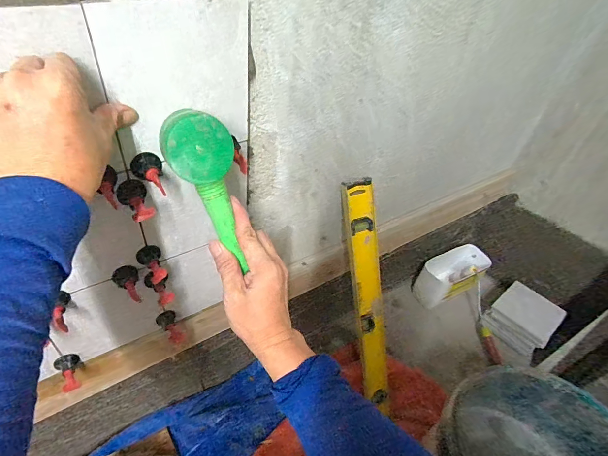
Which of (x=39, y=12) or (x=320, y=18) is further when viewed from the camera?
(x=320, y=18)

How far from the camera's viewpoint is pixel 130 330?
515 millimetres

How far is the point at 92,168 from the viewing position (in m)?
0.260

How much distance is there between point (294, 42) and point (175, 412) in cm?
79.6

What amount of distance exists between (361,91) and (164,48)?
12.16 inches

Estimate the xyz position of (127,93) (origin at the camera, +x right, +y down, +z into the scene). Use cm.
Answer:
(-16.8, -12.6, 32.7)

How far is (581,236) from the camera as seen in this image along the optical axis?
1097 mm

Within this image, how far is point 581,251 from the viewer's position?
3.722 ft

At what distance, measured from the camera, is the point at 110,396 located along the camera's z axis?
2.051 ft

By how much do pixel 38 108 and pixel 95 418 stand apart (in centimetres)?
66.2

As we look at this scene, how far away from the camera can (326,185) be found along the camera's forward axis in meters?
0.640

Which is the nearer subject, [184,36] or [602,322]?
[184,36]

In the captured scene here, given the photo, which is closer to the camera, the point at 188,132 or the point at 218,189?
the point at 188,132

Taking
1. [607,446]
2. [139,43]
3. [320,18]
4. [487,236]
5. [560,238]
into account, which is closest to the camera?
[139,43]

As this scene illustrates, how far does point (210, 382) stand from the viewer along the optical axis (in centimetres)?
80.5

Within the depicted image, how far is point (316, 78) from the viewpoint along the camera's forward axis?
48.1 cm

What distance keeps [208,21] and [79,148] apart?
7.02 inches

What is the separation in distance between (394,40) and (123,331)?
58.2 cm

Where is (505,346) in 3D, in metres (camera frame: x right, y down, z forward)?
(0.600, 0.363, 1.094)

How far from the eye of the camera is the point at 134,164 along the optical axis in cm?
36.9

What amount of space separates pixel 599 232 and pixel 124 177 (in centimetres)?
120.5

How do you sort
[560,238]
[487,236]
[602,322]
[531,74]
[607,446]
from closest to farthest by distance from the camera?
[607,446] → [602,322] → [531,74] → [560,238] → [487,236]

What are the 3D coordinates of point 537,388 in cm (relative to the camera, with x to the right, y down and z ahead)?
(45.7, 32.0, 71.6)
